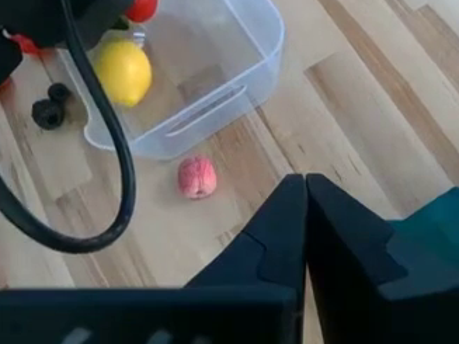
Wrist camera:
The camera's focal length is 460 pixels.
Estimate how much forward motion is left before the fingertips come level with the dark berry at pixel x=59, y=110. In cm, please.
Answer: 24.6
What is the lateral distance, with direction, from the gripper tips to the pink fruit at pixel x=198, y=177? In cm, please. Count right as positive.
Answer: -5.7
Would the gripper still be short of the pink fruit at pixel x=198, y=177 after advancing 10 centimetres in the direction it points? (Y/N)
Answer: Y.
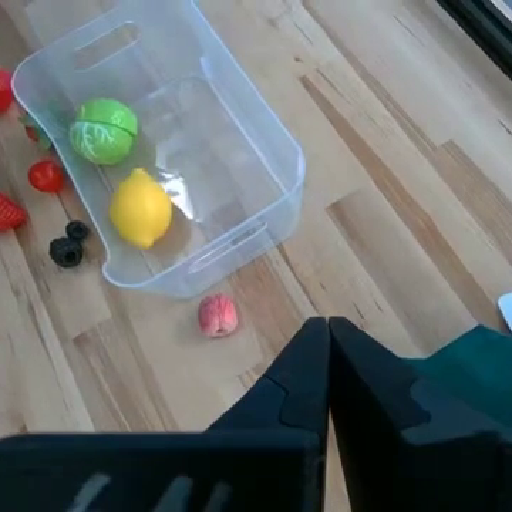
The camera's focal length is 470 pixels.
Estimate how much forward motion is left before the fingertips come level with the blackberry at pixel x=73, y=242. In cm, please.
Answer: 24.8
What is the lateral distance, with direction, from the gripper tips to the green ball at pixel x=104, y=131? In cm, please. Use signs: + is right.
Answer: -15.3
Would the gripper still be short of the yellow lemon at pixel x=140, y=212 after advancing 9.3 centimetres in the direction it points? (Y/N)
Answer: Y.
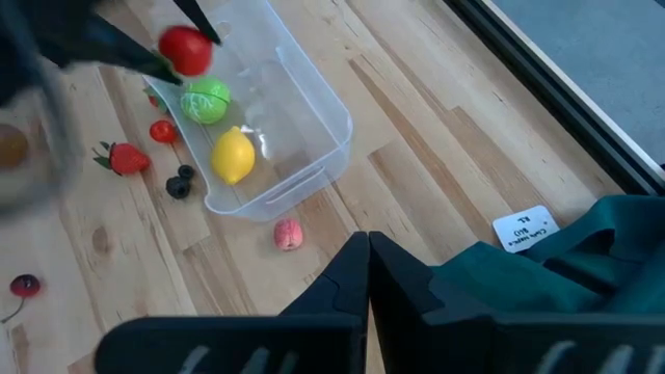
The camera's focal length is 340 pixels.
Estimate how much forward motion is left before the fingertips come level with the yellow lemon at pixel x=233, y=156. In cm, please.
Answer: 23.3
What is the lateral distance, with direction, from the gripper tips to the green ball at pixel x=204, y=102? In cm, please. Count right as positive.
Answer: -15.4
Would the gripper still be short of the dark berry at pixel x=181, y=186 after advancing 10 centimetres in the direction it points? (Y/N)
Answer: Y.
